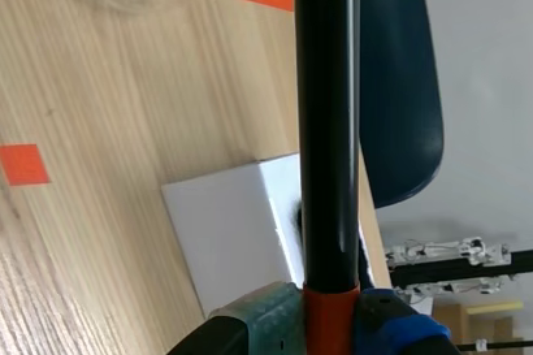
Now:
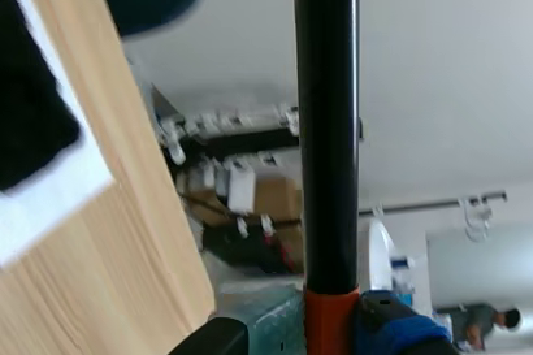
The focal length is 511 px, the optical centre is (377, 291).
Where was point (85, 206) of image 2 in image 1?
hidden
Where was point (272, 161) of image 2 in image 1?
[449, 288]
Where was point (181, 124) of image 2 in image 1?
hidden
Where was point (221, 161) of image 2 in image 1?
[403, 288]
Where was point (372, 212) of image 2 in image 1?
out of view
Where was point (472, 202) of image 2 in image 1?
out of view
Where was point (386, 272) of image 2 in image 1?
out of view
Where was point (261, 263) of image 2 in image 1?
out of view
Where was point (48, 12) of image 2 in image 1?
hidden
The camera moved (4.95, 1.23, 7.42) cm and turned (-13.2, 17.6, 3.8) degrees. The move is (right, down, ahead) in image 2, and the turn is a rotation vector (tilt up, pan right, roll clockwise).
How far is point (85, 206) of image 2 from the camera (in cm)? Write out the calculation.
In image 1: hidden, so can't triangulate
Depth: about 41.3 cm
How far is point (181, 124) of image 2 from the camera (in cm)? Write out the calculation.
In image 1: hidden, so can't triangulate
Depth: about 185.8 cm
